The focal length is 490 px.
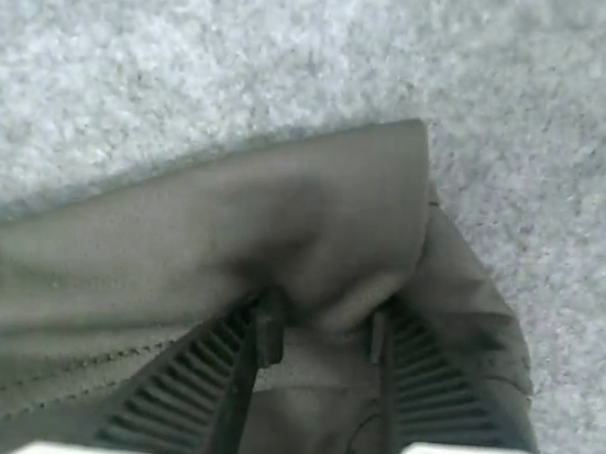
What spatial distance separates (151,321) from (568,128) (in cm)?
10.9

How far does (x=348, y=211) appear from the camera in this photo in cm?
11.0

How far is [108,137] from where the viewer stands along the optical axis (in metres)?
0.11

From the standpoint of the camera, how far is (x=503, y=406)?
3.45 inches

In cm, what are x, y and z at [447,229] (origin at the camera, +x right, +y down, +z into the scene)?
(3.4, 0.1, 11.5)

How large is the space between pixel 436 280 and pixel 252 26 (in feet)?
0.23

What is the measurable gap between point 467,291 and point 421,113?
0.140 feet

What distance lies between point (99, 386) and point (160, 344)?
1.7cm

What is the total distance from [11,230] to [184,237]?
0.121 ft

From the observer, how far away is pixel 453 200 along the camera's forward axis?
4.69 inches

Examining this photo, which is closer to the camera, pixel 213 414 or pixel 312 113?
pixel 213 414

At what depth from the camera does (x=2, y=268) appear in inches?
4.31

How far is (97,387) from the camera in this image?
0.390 feet

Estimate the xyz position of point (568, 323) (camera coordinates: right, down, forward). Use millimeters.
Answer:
(70, 26, 130)

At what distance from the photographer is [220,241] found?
0.11 metres

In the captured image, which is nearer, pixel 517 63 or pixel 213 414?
pixel 213 414

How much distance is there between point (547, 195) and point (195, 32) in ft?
0.30

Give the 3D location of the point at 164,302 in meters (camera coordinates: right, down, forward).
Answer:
(-0.032, 0.018, 0.117)

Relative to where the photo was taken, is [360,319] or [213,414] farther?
[360,319]

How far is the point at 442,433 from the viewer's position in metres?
0.08

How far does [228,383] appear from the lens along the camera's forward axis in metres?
0.10
